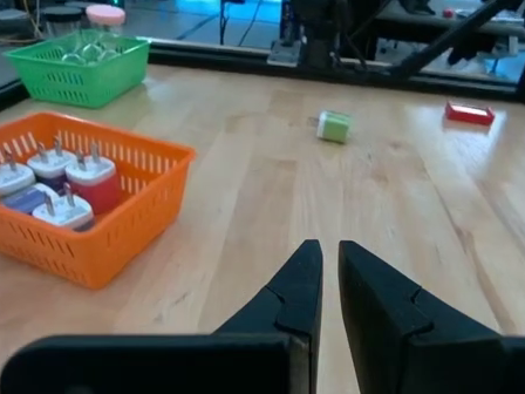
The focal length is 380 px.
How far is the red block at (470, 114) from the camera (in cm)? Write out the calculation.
Physical span ~ 6.5 cm
Edges: (445, 110), (494, 118)
Apparent span = sqrt((494 - 445)**2 + (118 - 110)**2) = 50 px
Distance = focal length * physical span / apparent span = 380 * 6.5 / 50 = 49.4 cm
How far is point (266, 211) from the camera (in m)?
0.317
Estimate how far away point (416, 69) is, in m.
0.617
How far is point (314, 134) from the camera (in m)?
0.452
